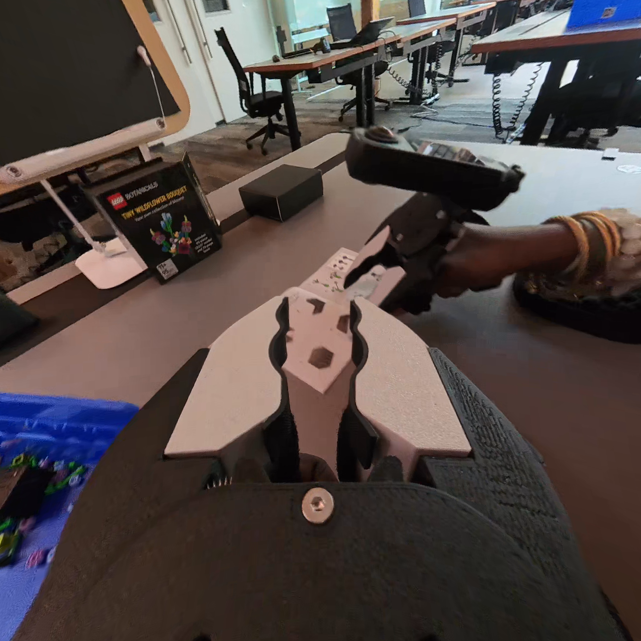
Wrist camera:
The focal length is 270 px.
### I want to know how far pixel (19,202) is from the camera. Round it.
About 53 inches.

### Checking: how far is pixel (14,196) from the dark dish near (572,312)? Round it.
I get 73 inches.

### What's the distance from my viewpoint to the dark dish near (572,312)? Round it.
Around 10 inches.

